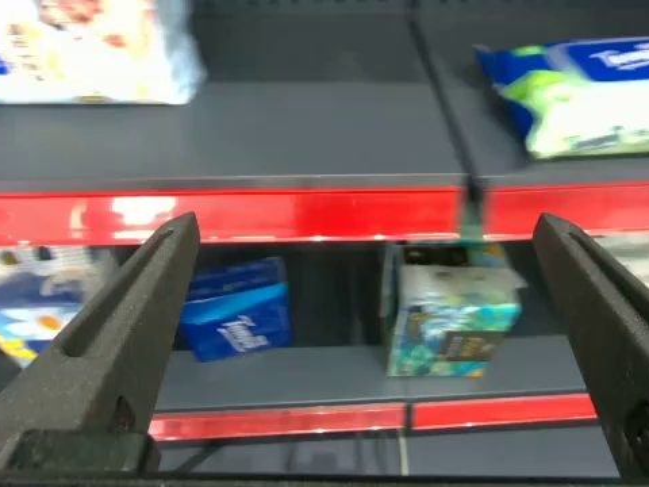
Comparing the teal box at pixel (453, 318) and pixel (234, 129), the more distant object is the teal box at pixel (453, 318).
distance from pixel (272, 144) to the teal box at pixel (453, 318) is roughly 0.302 m
The camera sees pixel (545, 195) at a depth of 0.320 m.
